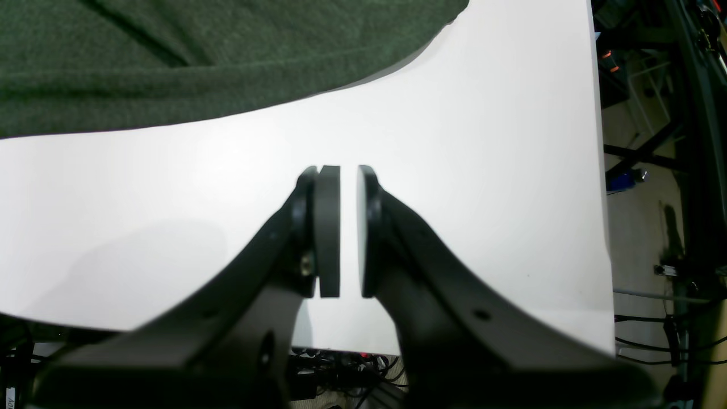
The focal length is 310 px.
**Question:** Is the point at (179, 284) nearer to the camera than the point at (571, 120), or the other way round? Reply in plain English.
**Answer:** The point at (179, 284), I think.

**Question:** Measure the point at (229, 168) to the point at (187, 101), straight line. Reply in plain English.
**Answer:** That's roughly 40 millimetres.

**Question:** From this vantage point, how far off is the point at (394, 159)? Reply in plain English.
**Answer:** Around 224 millimetres.

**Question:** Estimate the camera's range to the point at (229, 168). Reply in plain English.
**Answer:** Somewhere near 167 millimetres.

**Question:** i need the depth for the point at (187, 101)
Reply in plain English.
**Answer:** That's 160 millimetres.

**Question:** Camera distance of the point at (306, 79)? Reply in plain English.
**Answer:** The depth is 197 millimetres.

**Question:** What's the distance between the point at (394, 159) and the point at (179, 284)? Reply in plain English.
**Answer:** Close to 152 millimetres.

